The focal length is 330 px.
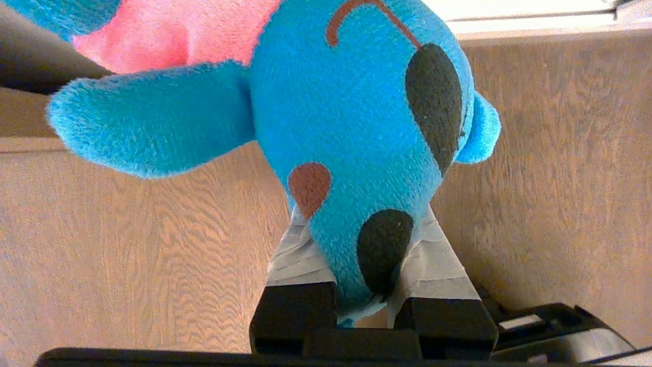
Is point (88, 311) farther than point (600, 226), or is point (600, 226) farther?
point (600, 226)

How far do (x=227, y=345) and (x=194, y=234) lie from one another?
25.5 cm

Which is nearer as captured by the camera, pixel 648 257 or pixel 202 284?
pixel 202 284

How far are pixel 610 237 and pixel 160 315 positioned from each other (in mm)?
1072

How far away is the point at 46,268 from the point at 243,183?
416 mm

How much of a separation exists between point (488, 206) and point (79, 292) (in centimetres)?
88.6

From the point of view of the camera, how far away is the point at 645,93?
775 mm

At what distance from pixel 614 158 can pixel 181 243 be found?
3.321 feet

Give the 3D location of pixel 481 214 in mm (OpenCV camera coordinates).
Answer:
(357, 60, 755)

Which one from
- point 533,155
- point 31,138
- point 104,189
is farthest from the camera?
point 533,155

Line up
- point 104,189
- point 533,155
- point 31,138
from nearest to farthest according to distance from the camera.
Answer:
point 31,138, point 104,189, point 533,155

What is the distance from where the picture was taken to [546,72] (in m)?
0.732

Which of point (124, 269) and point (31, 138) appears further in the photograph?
point (124, 269)

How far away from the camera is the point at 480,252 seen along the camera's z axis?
2.518ft

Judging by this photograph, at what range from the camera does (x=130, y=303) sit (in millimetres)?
673

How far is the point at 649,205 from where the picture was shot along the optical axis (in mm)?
818

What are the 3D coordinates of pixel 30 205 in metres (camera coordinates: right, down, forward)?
(-0.559, 0.031, 0.621)

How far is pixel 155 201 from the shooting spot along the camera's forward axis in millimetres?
652

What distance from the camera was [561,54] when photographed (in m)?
0.731

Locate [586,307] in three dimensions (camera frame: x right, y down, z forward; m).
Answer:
(0.655, 0.298, 0.822)

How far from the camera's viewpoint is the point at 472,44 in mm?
693

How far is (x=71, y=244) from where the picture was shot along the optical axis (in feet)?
2.102

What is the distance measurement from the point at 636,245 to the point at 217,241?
3.346 ft
